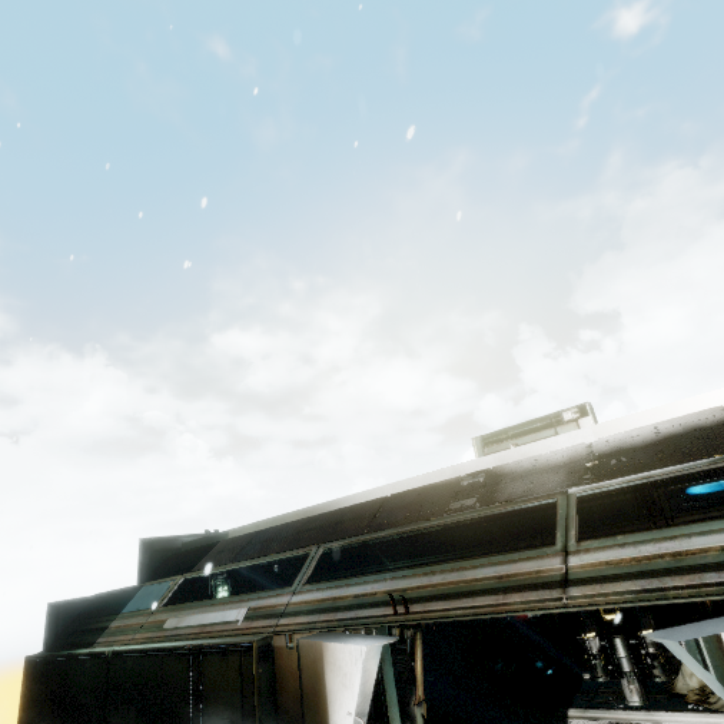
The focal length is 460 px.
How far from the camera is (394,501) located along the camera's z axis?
7658 mm

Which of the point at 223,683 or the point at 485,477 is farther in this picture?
the point at 485,477

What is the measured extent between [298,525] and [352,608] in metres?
4.27

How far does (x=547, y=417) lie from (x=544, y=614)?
5.32m

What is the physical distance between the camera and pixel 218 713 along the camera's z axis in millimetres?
5410

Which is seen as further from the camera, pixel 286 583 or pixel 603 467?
pixel 286 583

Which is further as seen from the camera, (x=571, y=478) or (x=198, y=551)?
(x=198, y=551)

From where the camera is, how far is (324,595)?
5466 millimetres

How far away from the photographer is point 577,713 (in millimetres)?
8365

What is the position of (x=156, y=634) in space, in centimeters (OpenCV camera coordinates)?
(-313, 423, 722)

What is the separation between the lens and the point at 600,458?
217 inches

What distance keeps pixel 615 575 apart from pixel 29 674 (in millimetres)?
10893

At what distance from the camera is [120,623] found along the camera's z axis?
8.41m

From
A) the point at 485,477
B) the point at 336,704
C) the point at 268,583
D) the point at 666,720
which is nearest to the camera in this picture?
the point at 336,704

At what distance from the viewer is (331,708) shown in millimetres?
3929

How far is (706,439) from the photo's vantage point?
4720 millimetres

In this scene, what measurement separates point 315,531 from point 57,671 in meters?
5.03

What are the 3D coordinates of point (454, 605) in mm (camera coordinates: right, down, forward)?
(867, 2281, 4141)

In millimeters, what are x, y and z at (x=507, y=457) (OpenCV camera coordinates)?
(2280, 1516, 6941)

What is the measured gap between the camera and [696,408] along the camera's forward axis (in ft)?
17.8

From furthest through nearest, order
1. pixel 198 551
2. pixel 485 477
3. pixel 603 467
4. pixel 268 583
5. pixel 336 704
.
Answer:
pixel 268 583 → pixel 198 551 → pixel 485 477 → pixel 603 467 → pixel 336 704

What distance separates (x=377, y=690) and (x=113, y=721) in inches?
198

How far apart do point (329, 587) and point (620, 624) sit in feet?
22.1
